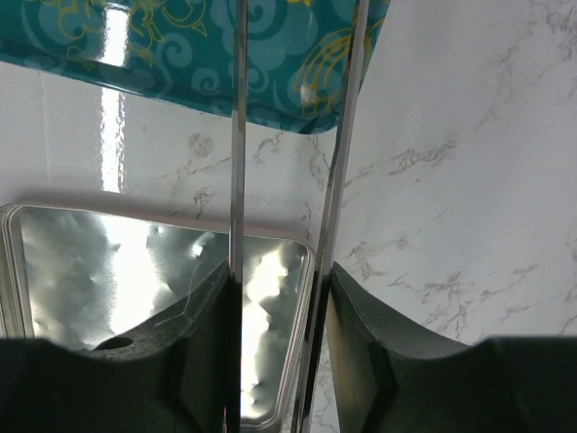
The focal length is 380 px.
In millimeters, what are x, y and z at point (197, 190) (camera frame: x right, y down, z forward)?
(-51, -15, 214)

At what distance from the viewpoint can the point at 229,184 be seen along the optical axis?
0.214 meters

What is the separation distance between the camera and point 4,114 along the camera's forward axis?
7.46 inches

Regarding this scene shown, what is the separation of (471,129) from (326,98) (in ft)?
0.278

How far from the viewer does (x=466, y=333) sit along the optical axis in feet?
0.906

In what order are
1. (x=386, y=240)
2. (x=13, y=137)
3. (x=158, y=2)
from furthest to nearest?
(x=386, y=240) → (x=13, y=137) → (x=158, y=2)

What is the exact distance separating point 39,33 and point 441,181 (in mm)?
220

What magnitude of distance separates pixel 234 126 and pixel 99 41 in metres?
0.073

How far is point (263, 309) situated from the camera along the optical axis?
9.97 inches

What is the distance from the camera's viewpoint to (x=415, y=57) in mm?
193

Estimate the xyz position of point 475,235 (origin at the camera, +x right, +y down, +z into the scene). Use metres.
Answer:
(0.118, 0.012, 0.242)

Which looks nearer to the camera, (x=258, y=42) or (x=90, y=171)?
(x=258, y=42)

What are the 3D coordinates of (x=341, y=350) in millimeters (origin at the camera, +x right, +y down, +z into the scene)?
(14, 35, 99)

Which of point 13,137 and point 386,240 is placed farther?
point 386,240

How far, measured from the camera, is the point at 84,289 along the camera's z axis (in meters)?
0.235

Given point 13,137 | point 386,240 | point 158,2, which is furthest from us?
point 386,240

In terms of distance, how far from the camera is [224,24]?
177 millimetres

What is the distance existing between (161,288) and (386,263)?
0.144 meters

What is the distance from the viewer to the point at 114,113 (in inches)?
7.60

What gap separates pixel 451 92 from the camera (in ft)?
0.663

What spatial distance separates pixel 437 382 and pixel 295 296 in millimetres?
209

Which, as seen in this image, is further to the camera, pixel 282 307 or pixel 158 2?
pixel 282 307

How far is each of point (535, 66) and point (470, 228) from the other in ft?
0.315
